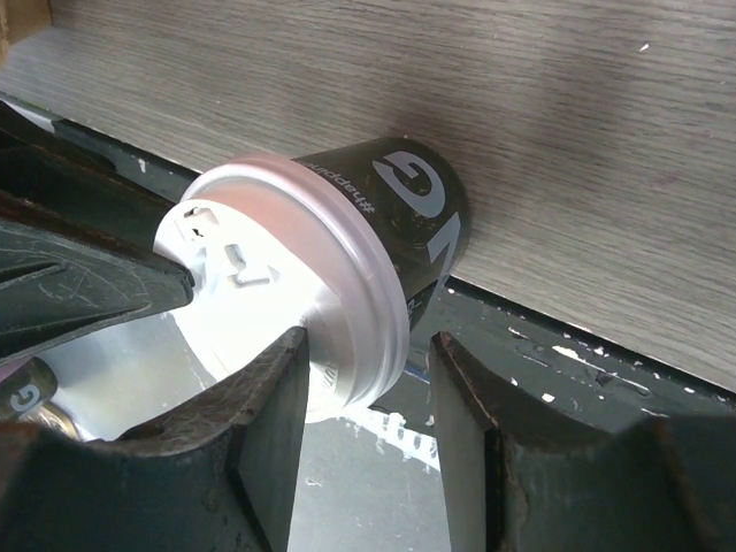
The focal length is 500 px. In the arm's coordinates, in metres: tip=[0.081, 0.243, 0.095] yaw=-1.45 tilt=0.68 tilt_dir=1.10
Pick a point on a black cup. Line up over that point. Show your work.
Black cup: pixel (400, 183)
Where the gripper would land: (369, 342)
Error right in the picture ≈ -0.015 m (measured parallel to the ground, though from here the point appears right of the landing spot)
Error up in the picture ≈ 0.035 m
Picture right, in the arm's axes = (cos(yaw), sin(yaw)) = (cos(-1.45), sin(-1.45)) = (0.121, -0.993)
Picture up, in the arm's axes = (-sin(yaw), cos(yaw)) = (0.993, 0.121)
Move = error right × picture right + error up × picture up = -0.015 × (0.121, -0.993) + 0.035 × (0.993, 0.121) = (0.033, 0.019) m
Goal = tip + move = (0.081, 0.243) + (0.033, 0.019) = (0.114, 0.262) m
Distance to move = √(0.033² + 0.019²) = 0.038 m
Lined up before moving (within 0.02 m)? 0.038 ≥ 0.02, so no
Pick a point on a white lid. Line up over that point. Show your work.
White lid: pixel (271, 238)
Where the gripper would land: (369, 342)
Error right in the picture ≈ -0.018 m
Error up in the picture ≈ 0.036 m
Picture right, in the arm's axes = (cos(yaw), sin(yaw)) = (cos(-1.45), sin(-1.45)) = (0.121, -0.993)
Picture up, in the arm's axes = (-sin(yaw), cos(yaw)) = (0.993, 0.121)
Move = error right × picture right + error up × picture up = -0.018 × (0.121, -0.993) + 0.036 × (0.993, 0.121) = (0.034, 0.022) m
Goal = tip + move = (0.081, 0.243) + (0.034, 0.022) = (0.115, 0.265) m
Distance to move = √(0.034² + 0.022²) = 0.040 m
Lined up before moving (within 0.02 m)? 0.040 ≥ 0.02, so no
